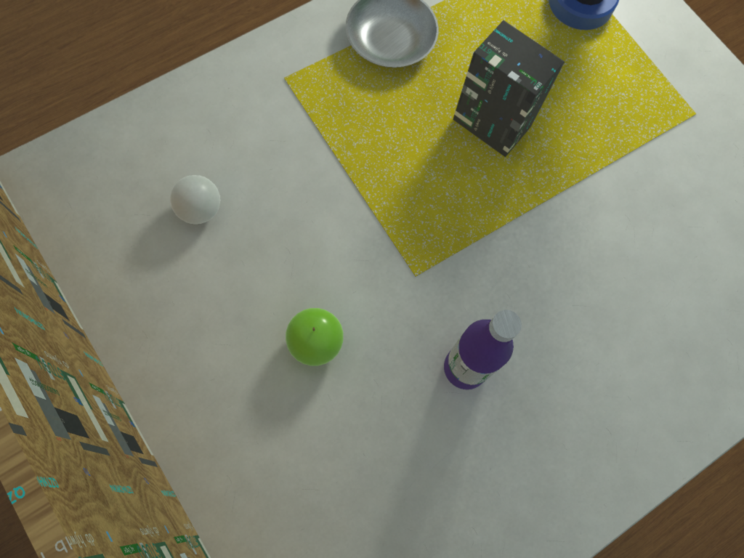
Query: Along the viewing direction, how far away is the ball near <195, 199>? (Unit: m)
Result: 0.916 m from the camera.
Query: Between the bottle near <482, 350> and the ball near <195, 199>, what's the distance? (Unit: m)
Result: Looks like 0.428 m.
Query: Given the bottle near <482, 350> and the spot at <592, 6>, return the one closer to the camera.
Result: Should be the bottle near <482, 350>.
